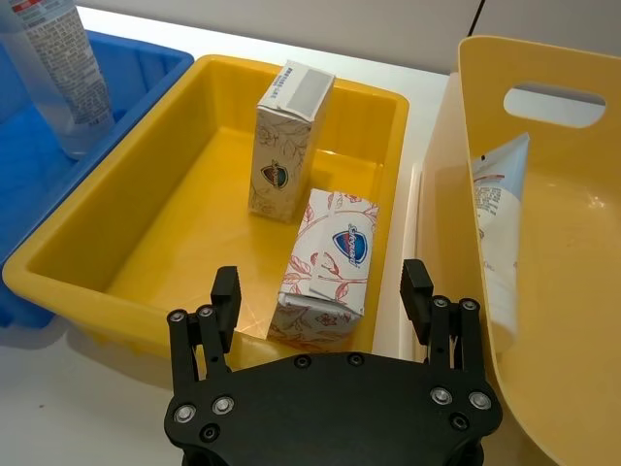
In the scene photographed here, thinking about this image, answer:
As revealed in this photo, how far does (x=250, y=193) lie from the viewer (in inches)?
11.21

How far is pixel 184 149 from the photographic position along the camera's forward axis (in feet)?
1.02

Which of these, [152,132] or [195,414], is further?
[152,132]

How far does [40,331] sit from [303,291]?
0.19 m

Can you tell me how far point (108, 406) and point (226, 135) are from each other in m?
0.24

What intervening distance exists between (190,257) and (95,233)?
6.6 centimetres

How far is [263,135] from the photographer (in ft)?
0.79

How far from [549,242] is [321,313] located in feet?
0.84

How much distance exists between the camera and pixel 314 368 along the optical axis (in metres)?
0.12

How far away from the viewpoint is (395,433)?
98 millimetres

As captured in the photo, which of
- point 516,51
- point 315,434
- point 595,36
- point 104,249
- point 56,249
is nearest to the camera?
point 315,434

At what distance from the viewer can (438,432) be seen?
0.10 metres

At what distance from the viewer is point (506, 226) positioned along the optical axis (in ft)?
0.86

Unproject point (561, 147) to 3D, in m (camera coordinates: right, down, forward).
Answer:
(0.222, -0.076, 0.337)

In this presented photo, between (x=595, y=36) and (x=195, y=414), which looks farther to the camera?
(x=595, y=36)

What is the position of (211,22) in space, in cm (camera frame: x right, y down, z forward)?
(-13.1, -27.1, 48.9)

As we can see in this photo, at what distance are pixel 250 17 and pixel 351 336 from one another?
0.45 meters

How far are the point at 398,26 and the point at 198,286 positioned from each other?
0.38 m

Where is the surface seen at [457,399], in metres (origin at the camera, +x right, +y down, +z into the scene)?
(0.041, 0.047, 0.107)

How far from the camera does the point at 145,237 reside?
27.8 centimetres

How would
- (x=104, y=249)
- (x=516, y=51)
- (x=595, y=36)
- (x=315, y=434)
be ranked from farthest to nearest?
(x=595, y=36) → (x=516, y=51) → (x=104, y=249) → (x=315, y=434)

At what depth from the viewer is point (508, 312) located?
0.22 metres

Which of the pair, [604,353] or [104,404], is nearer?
[104,404]
